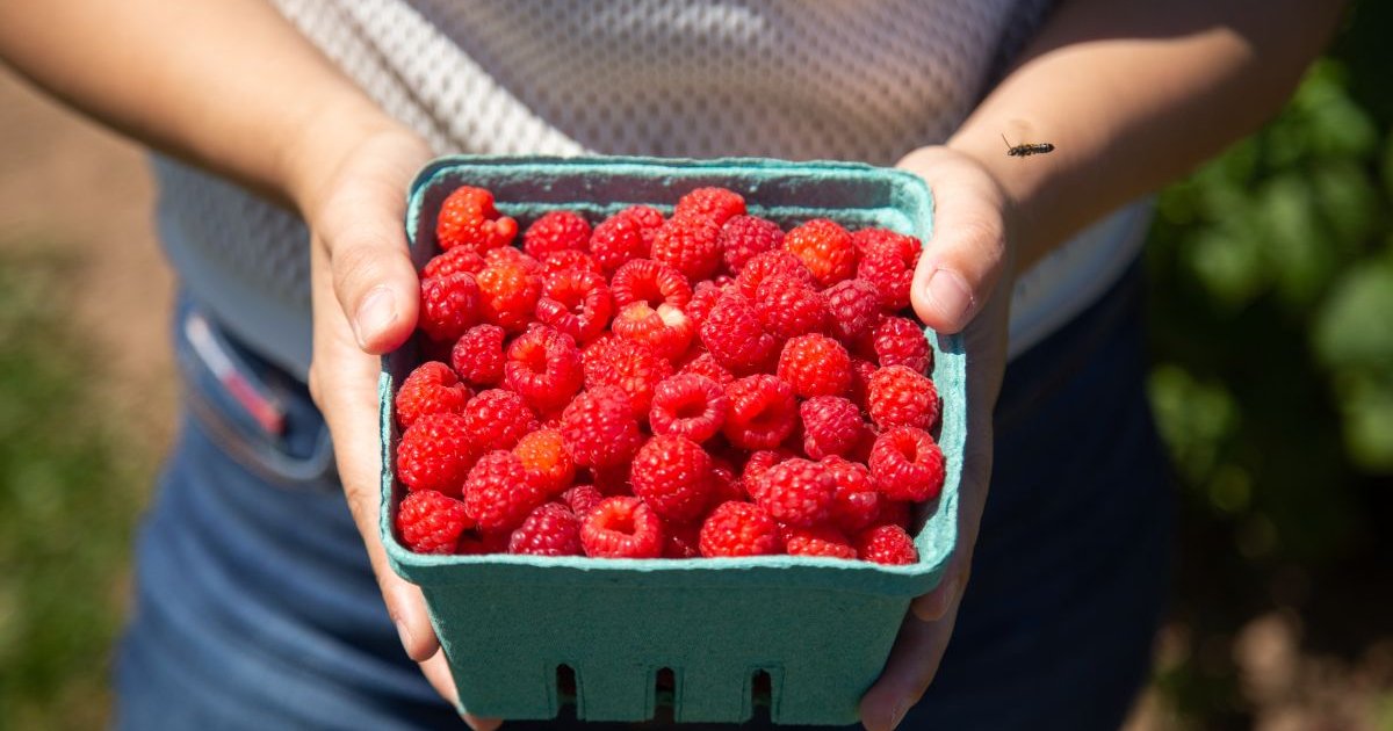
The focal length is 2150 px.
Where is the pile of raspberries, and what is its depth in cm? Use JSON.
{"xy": [666, 385], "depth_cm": 50.9}
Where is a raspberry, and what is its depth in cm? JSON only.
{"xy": [626, 369], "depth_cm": 51.8}
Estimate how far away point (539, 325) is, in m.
0.534
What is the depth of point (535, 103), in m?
0.572
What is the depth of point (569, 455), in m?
0.510
